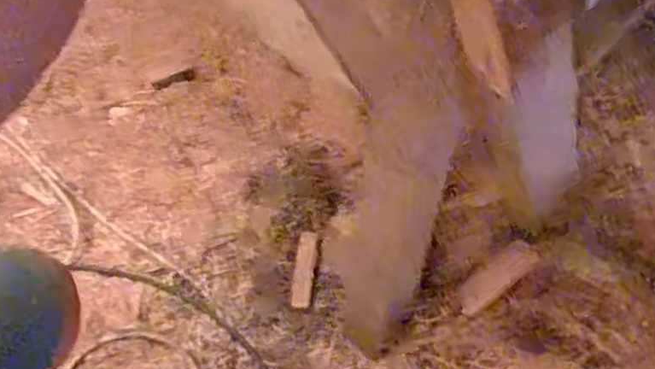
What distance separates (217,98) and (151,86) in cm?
11.7

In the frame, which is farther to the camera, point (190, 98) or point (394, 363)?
point (190, 98)

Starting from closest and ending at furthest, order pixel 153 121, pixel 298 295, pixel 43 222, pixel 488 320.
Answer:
1. pixel 488 320
2. pixel 298 295
3. pixel 43 222
4. pixel 153 121

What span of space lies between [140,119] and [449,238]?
59.9cm

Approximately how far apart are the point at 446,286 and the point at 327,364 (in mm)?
173

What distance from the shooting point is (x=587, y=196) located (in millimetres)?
696

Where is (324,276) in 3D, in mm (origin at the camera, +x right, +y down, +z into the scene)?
(-3, 120, 890)

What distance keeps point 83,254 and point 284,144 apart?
0.345 meters

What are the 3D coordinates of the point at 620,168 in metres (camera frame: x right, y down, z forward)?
(0.291, -0.016, 0.673)

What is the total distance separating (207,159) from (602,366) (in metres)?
0.655

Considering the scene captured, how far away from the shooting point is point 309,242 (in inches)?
36.55

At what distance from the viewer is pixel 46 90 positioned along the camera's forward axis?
1.130 metres

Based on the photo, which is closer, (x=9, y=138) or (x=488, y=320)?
(x=488, y=320)

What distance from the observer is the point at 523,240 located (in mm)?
740

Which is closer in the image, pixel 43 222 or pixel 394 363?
pixel 394 363

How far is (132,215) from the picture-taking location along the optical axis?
992 mm

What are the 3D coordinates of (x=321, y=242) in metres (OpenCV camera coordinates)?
(-0.008, 0.079, 0.926)

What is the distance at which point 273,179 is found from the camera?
1.023 m

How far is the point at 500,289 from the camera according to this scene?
0.740m

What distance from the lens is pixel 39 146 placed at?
3.539ft

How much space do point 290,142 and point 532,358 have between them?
1.743 feet

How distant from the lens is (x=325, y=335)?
84.4cm

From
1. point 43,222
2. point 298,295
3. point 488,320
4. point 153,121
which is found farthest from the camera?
point 153,121
